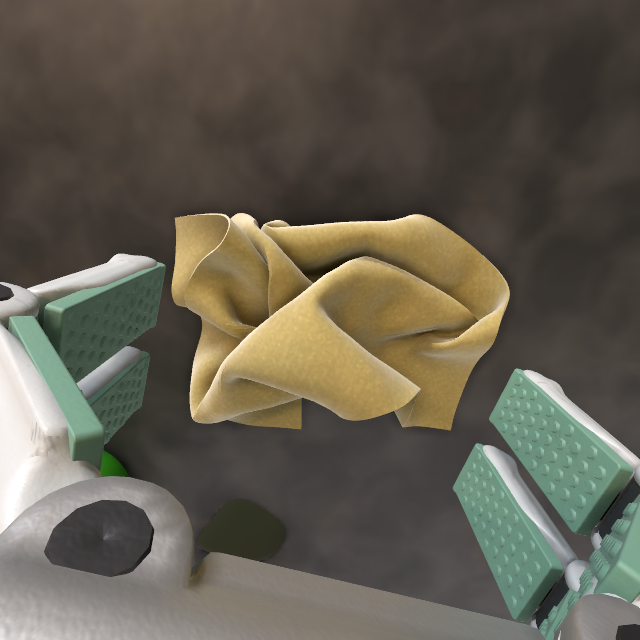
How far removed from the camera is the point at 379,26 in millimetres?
199

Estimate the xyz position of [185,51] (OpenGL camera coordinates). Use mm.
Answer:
(-71, 141, -203)

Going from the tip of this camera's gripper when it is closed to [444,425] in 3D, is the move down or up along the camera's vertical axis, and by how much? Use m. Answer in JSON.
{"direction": "down", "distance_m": 0.052}

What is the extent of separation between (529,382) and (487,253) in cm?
14.0

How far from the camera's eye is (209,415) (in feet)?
0.77

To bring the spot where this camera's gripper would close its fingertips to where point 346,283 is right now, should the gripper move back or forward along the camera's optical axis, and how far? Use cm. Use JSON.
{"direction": "forward", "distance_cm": 8.1}

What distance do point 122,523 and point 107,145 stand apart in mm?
240

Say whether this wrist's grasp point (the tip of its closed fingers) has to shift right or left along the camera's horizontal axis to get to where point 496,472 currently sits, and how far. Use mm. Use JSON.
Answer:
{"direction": "right", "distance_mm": 54}

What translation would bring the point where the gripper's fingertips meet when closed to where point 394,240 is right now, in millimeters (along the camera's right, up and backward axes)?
(40, 66, -87)

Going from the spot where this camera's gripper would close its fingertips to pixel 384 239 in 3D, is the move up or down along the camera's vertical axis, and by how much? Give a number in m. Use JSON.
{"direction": "up", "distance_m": 0.066}

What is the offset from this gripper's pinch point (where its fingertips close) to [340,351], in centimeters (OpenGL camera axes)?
(0.9, 0.7, -6.1)

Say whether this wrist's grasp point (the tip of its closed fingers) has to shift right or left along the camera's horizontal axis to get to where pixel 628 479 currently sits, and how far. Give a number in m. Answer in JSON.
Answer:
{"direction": "right", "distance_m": 0.068}

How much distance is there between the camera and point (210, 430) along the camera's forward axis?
280mm

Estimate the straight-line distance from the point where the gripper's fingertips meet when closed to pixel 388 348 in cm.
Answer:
13.5

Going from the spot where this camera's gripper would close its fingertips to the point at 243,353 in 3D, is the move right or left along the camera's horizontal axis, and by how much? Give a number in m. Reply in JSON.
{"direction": "left", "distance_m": 0.041}

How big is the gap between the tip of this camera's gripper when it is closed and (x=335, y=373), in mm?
61

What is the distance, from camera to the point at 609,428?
0.28 m

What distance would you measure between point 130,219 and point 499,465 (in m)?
0.23

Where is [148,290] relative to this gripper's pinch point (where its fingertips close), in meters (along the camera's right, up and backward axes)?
(-0.049, 0.030, 0.020)

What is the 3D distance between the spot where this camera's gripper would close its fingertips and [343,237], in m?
0.11
